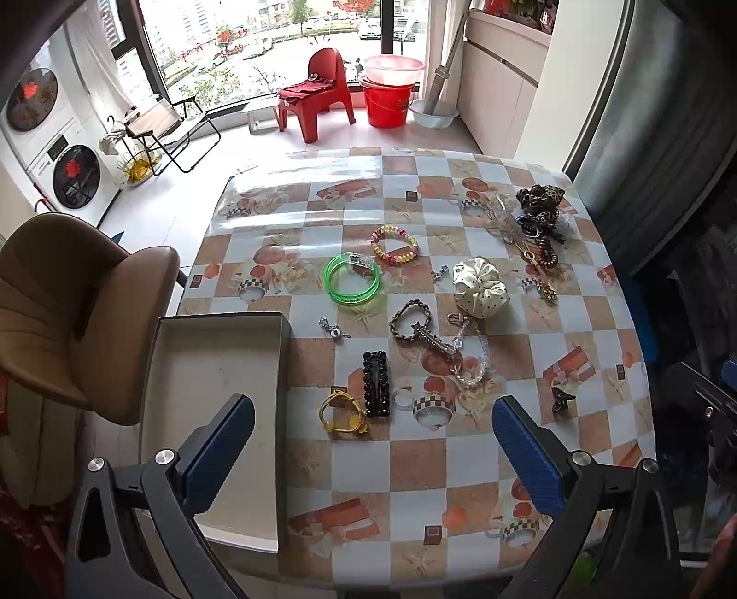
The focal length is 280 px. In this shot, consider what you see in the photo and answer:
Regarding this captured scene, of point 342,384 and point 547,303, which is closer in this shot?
point 342,384

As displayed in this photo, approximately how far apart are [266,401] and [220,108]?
233.6 cm

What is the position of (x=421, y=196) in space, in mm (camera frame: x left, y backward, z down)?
(-87, -464, -207)

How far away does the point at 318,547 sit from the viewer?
0.799 ft

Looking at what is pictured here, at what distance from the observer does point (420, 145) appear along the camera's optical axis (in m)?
1.445

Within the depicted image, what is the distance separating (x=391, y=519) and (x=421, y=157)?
60.7 centimetres

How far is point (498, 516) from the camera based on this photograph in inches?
9.97

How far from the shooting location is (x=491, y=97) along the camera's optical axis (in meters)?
1.002

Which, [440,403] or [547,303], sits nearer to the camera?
[440,403]

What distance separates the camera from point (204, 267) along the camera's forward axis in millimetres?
416

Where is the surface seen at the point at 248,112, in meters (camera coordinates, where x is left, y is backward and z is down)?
(0.844, -1.452, -1.388)

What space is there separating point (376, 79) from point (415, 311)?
1.589 m

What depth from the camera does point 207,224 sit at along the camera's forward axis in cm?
122.8

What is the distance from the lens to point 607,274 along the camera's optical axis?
399 millimetres

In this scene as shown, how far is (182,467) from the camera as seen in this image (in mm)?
64

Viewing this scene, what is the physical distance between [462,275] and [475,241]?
107 mm

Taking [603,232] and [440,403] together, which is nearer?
[440,403]

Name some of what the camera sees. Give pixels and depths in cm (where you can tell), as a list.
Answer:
- checkered table (529, 341): 35.2 cm
- cream scrunchie (479, 287): 34.6 cm
- empty grey box (216, 392): 32.3 cm
- brown chair (69, 314)
- yellow hair tie (343, 412)
- beaded bracelet (394, 243)
